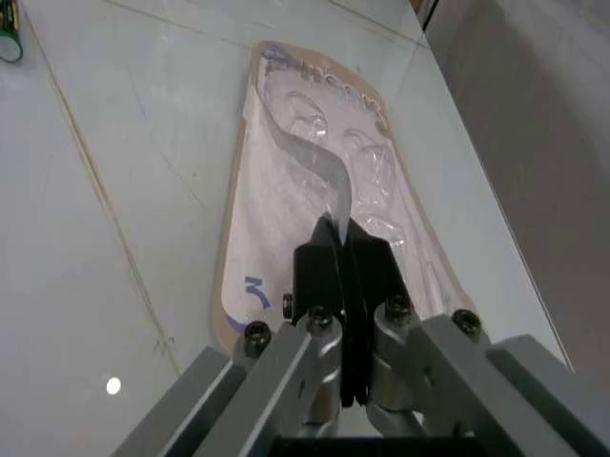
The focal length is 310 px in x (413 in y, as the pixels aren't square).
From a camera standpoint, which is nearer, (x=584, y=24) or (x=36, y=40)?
(x=36, y=40)

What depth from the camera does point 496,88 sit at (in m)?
1.031

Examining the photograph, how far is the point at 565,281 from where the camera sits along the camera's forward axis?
677mm

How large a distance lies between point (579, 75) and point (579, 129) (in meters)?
0.118

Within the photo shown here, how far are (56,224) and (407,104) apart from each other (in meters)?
0.244

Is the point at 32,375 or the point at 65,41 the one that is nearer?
the point at 32,375

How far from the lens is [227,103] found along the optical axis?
0.172m

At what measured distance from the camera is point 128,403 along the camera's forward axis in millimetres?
83

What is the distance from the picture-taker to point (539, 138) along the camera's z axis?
32.29 inches

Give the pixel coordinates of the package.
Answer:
[315,162]

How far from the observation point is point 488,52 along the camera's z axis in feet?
3.652

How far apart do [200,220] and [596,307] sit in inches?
31.91

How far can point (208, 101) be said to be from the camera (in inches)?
6.51

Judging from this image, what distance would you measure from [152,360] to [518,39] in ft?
4.132

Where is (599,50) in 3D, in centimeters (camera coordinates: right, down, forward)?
(71.1, -32.0, 71.7)

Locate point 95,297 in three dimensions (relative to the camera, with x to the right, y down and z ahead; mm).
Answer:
(-64, 16, 94)

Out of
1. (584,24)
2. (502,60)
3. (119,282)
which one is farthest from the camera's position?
(502,60)

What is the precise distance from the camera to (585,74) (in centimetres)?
73.5
